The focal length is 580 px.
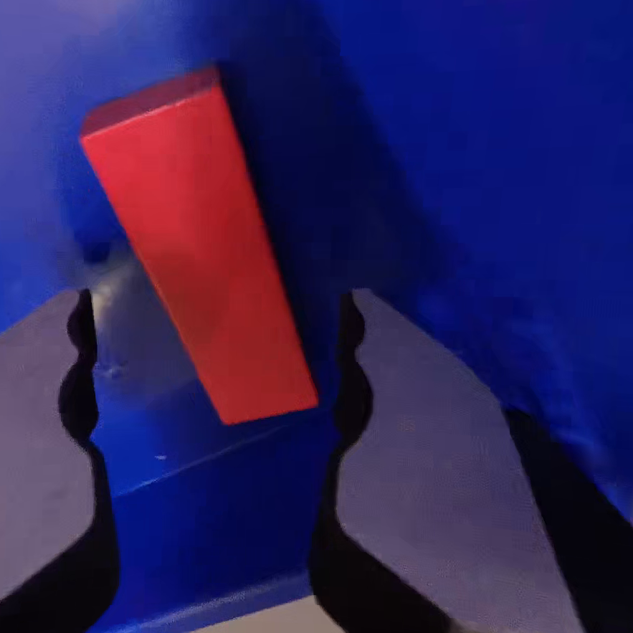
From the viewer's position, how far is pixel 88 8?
0.107 metres

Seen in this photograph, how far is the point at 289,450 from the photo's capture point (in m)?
0.184

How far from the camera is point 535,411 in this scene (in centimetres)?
10.3

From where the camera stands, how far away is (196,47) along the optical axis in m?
0.115

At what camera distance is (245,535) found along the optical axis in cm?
17.0

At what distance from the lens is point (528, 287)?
82mm

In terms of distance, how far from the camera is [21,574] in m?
0.060

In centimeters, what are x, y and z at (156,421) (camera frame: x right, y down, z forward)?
(-5.3, 3.4, 17.9)

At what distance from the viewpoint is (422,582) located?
2.62 inches

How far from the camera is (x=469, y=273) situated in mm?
100
